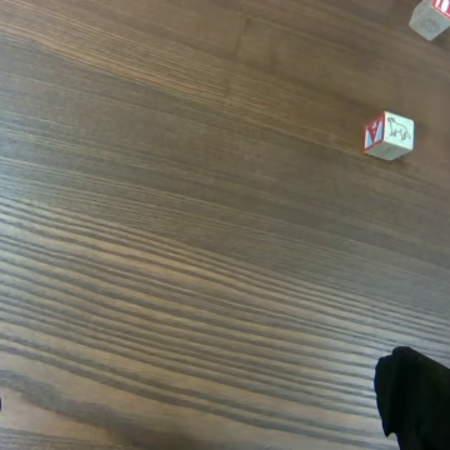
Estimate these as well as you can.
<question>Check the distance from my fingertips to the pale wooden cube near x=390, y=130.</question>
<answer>approx 32.6 centimetres</answer>
